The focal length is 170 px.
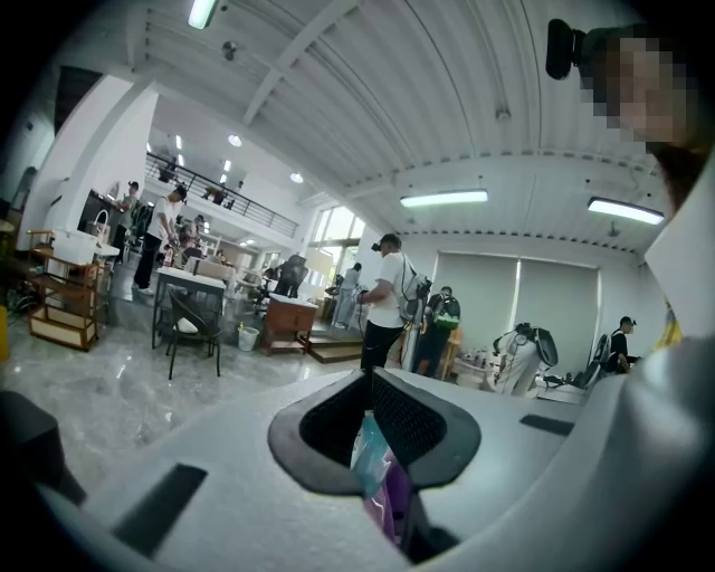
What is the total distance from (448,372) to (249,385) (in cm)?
306.8

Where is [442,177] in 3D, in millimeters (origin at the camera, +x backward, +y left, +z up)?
(-1947, -1060, 1477)

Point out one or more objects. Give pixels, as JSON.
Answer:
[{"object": "dispenser", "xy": [373, 458]}]

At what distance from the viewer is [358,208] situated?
311.9 centimetres

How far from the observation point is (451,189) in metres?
2.145

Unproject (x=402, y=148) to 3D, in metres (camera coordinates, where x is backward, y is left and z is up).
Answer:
(-1.713, -0.466, 1.691)

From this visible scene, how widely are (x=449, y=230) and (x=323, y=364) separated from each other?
3.545m

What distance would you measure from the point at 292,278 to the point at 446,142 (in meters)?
2.725

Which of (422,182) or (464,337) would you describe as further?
(464,337)

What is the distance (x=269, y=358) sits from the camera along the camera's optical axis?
6.070ft

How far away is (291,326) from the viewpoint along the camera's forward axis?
83.04 inches

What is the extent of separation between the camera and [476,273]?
318.4 centimetres

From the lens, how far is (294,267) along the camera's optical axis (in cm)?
247.2

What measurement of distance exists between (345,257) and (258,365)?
4.214 metres

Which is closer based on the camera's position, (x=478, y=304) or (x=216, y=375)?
(x=216, y=375)

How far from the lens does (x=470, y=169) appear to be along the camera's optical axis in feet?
5.264

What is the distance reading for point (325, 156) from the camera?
2.143 meters

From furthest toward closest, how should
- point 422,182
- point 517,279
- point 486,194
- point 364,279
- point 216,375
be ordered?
1. point 364,279
2. point 517,279
3. point 422,182
4. point 486,194
5. point 216,375
